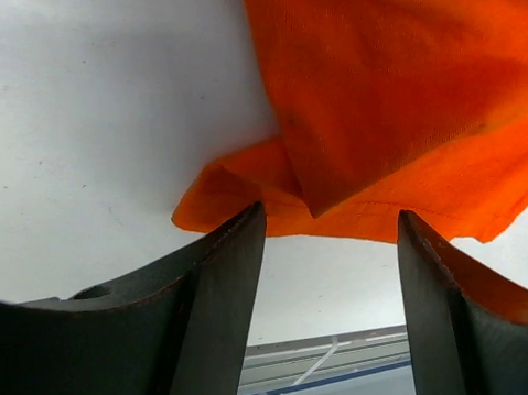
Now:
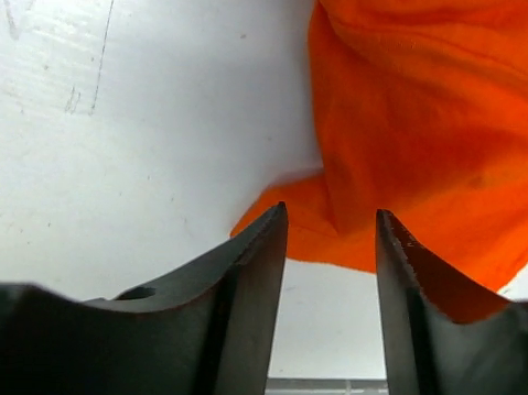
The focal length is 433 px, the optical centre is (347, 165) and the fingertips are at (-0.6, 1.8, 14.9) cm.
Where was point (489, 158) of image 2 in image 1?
[493, 98]
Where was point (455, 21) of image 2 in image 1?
out of view
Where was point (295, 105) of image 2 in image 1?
[229, 47]
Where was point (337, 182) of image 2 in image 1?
[298, 145]
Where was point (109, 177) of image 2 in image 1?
out of view
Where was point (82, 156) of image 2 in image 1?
out of view
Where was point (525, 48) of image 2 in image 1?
out of view
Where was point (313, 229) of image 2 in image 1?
[276, 201]
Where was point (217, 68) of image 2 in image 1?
[103, 0]
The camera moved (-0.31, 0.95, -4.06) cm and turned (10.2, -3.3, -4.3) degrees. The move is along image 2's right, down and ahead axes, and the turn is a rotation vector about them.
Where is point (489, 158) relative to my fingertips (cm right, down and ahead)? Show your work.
Match in image 1: (493, 98)
Lens distortion: small
Without the rotation = (493, 98) rotated by (-10.2, 3.3, 4.3) degrees = (522, 187)
Parallax in x = 522 - 489 = 33 px
Pixels from centre = 522 - 347 = 175 px
Depth = (focal length × move right - pixels from centre × move ahead) / parallax = (433 × (-0.31) - 175 × (-4.06)) / 33 = (-134.23 - (-710.5)) / 33 = 576.27 / 33 = 17.5 cm
Right of the camera = (x - centre x) × depth / focal length = (489 - 347) × 17.5 / 433 = 5.7 cm
Down from the camera = (y - centre y) × depth / focal length = (158 - 165) × 17.5 / 433 = -0.3 cm
From the fingertips = (right, down, depth) - fingertips = (5.7, -0.3, 17.5) - (-0.6, 1.8, 14.9) = (6.3, -2.1, 2.6) cm
Would closing now pinch that exact spot? no
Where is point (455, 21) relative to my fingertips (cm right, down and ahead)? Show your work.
Match in image 1: out of view, so can't triangulate
Estimated depth ≈ 13.4 cm
Right of the camera = (x - centre x) × depth / focal length = (455 - 347) × 13.4 / 433 = 3.3 cm
Down from the camera = (y - centre y) × depth / focal length = (21 - 165) × 13.4 / 433 = -4.5 cm
From the fingertips = (right, down, depth) - fingertips = (3.3, -4.5, 13.4) - (-0.6, 1.8, 14.9) = (3.9, -6.3, -1.5) cm
Would closing now pinch that exact spot? no
